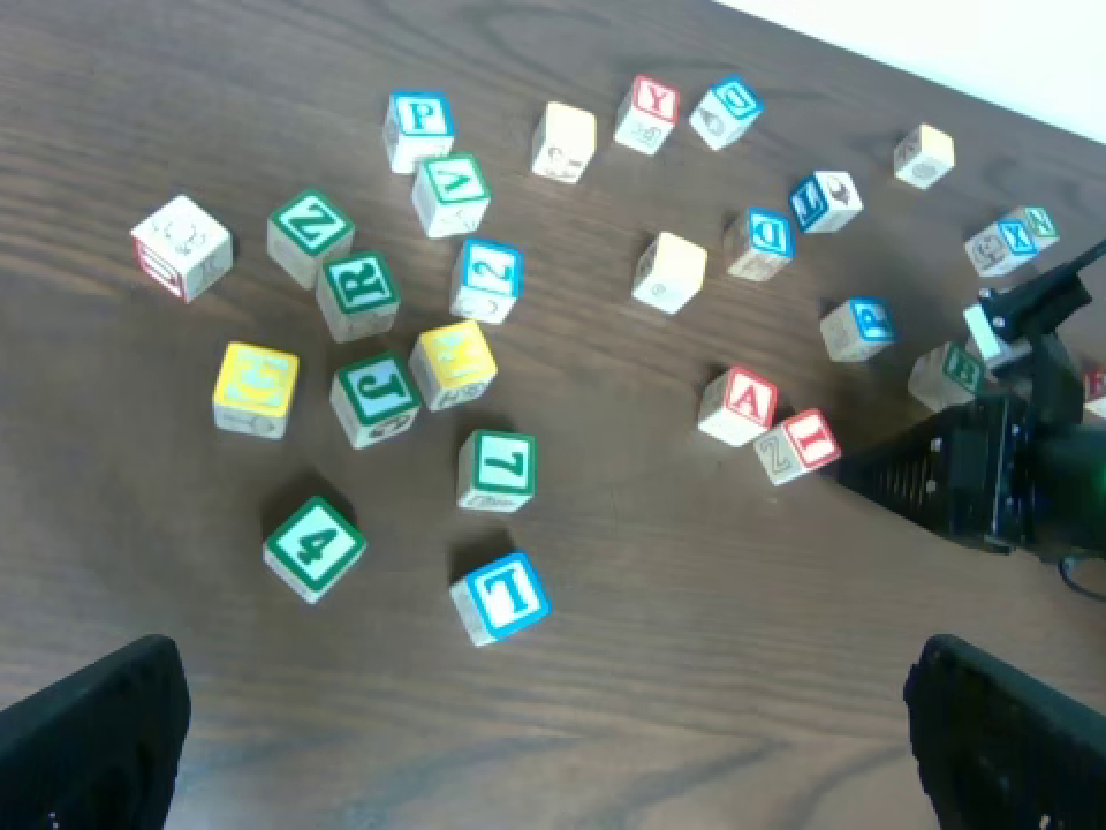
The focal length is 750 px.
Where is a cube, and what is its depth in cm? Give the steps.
Position in the image: (256, 370)
Edge pixels: (244, 431), (264, 348)
Span in the image = sqrt((264 - 244)**2 + (431 - 348)**2) = 85 px
True span ~ 3.8 cm
Depth = focal length * true span / span in the image = 750 * 3.8 / 85 = 33.5 cm
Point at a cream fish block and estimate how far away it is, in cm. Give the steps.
Position in the image: (671, 263)
Edge pixels: (655, 307), (685, 240)
Span in the image = sqrt((685 - 655)**2 + (307 - 240)**2) = 73 px
True span ~ 4.2 cm
Depth = focal length * true span / span in the image = 750 * 4.2 / 73 = 43.2 cm
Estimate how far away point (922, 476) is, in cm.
37.4
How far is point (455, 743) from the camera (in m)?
0.324
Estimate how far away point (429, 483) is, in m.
0.361
